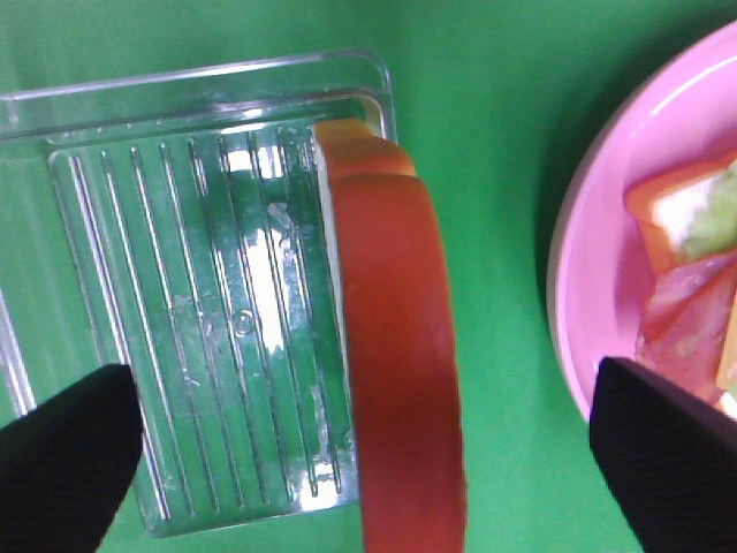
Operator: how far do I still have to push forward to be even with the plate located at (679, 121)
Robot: Approximately 12.3 cm
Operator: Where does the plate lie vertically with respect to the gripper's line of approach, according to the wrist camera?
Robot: Up: 4.1 cm
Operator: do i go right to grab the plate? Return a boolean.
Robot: True
